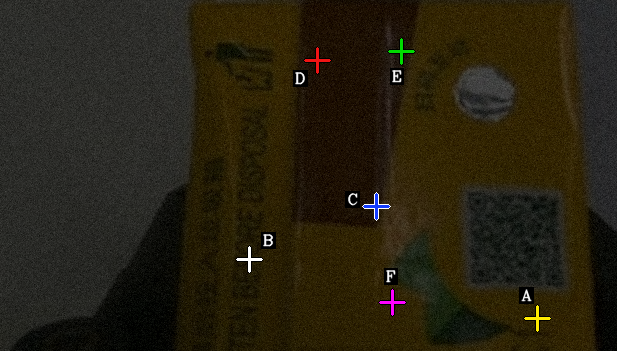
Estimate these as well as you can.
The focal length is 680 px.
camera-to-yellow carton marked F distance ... 2.8 inches.
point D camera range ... 3.1 inches.
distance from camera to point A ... 2.8 inches.
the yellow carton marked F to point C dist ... 0.4 inches.
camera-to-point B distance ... 3.0 inches.
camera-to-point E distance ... 3.1 inches.
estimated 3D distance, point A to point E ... 1.3 inches.
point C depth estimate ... 3.0 inches.
